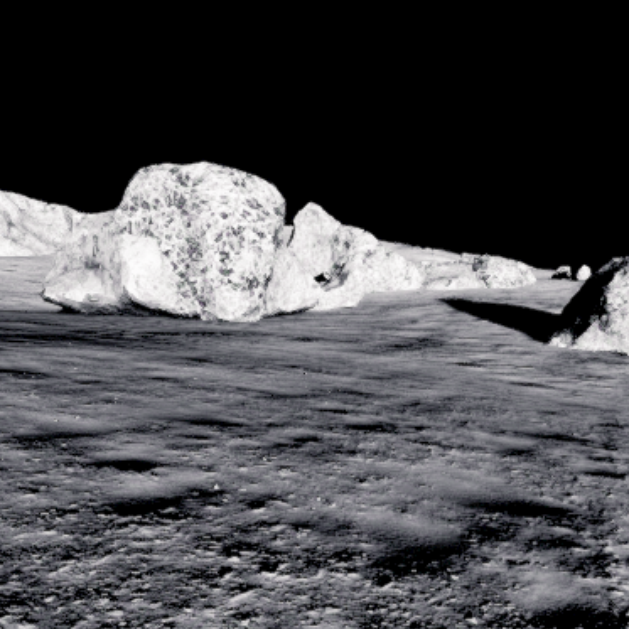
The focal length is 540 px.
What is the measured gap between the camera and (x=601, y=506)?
5.29m

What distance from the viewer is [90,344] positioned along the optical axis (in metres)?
13.5

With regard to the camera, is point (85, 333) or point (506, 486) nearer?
point (506, 486)

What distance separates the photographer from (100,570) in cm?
322

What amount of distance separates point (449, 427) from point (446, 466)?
228 cm

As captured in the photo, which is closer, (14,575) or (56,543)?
(14,575)

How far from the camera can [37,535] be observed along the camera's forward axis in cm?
361

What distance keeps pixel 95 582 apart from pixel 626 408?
12926 mm

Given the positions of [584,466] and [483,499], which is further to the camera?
[584,466]

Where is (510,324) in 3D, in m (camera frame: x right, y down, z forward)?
(10.97, 0.65, 29.46)

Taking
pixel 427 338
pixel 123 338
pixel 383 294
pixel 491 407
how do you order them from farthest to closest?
pixel 383 294
pixel 427 338
pixel 123 338
pixel 491 407

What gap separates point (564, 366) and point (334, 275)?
2212 cm

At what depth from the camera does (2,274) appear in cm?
5425

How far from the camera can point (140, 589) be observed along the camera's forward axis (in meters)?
3.05

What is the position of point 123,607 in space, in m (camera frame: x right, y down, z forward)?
(-1.04, 1.61, 2.86)

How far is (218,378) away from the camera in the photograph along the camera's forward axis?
34.6 feet

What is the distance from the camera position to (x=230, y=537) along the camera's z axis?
12.5ft

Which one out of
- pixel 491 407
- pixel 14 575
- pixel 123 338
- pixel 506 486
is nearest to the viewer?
pixel 14 575

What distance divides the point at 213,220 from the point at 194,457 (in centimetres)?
2110

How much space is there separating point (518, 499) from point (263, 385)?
19.7 feet

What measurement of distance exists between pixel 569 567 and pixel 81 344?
40.0 ft

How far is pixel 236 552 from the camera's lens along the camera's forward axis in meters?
3.60

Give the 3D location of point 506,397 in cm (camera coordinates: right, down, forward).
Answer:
(455, 197, 1224)
